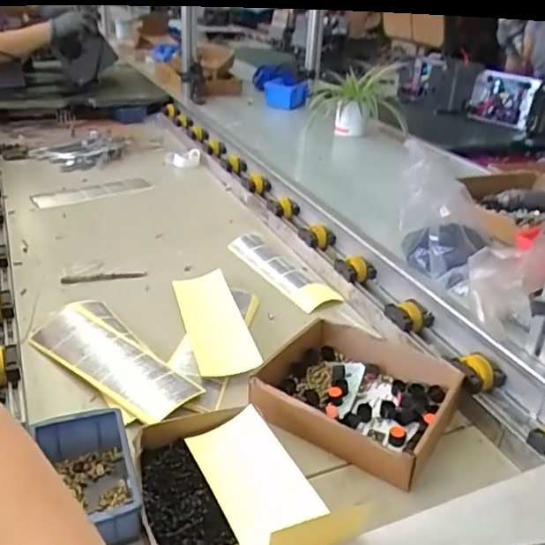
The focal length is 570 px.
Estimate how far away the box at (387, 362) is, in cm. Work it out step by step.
Edges: (271, 356), (439, 440)
True span ≈ 23.2 cm
Span in the image = sqrt((439 - 271)^2 + (440 - 356)^2) = 188 px
Distance = focal length * true span / span in the image = 570 * 23.2 / 188 = 70.3 cm
